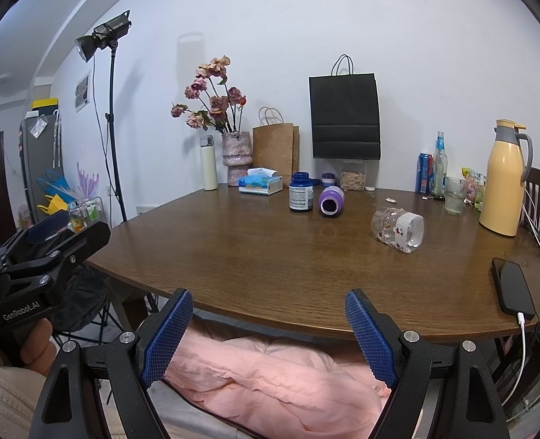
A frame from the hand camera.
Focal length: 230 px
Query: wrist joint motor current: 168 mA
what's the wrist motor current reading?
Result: The wrist motor current is 168 mA.
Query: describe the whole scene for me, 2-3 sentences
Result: A large brown table stands in front of a white wall, with assorted containers, a flower vase and paper bags toward the back. A lamp on a tall stand is on the left, and pink fabric lies below the table. Two black gripper fingers with blue pads reach in from the bottom of the frame.
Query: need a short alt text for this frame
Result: A gripper with blue-padded fingers faces a brown table holding bottles, paper bags and a vase of flowers.
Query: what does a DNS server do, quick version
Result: Translates domain names into IP addresses
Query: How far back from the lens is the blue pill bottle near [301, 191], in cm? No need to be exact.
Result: It's 56cm away.
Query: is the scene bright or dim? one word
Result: Bright
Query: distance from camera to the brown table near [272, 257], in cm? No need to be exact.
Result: The camera is 37cm from the brown table near [272, 257].
